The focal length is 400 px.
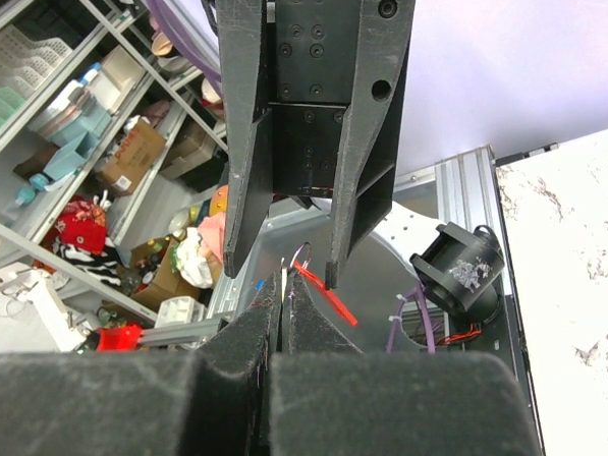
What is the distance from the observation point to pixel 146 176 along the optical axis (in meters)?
2.183

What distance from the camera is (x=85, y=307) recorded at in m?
2.010

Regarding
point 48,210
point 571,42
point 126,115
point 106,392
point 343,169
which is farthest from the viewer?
point 126,115

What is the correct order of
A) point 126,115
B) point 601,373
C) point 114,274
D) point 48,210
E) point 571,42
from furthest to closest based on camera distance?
1. point 126,115
2. point 114,274
3. point 48,210
4. point 571,42
5. point 601,373

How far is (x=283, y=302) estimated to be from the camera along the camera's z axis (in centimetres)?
11.4

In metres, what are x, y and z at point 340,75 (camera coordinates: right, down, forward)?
(0.017, -0.070, 0.183)

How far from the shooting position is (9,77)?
6.163 feet

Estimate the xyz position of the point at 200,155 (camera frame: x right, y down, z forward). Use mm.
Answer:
(-669, -469, 2574)

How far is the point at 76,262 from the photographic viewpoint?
1754mm

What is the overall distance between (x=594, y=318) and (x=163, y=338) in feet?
2.477

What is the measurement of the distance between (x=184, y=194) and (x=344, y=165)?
280.9 centimetres

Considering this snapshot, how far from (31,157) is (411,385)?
8.091 feet

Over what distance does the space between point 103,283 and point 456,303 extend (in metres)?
1.779

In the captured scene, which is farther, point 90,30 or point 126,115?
point 90,30

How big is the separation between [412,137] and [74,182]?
1692 mm

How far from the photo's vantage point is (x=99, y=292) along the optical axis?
1.808 meters

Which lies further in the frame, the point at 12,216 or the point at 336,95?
the point at 12,216

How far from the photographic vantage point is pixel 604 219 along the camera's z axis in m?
0.494

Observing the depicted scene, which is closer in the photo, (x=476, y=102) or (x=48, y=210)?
(x=476, y=102)

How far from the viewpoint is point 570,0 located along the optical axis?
1.569 ft

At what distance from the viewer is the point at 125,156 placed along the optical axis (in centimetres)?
207.7

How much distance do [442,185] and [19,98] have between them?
6.408ft

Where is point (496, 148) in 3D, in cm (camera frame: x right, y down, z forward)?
(32.5, -13.5, 67.3)
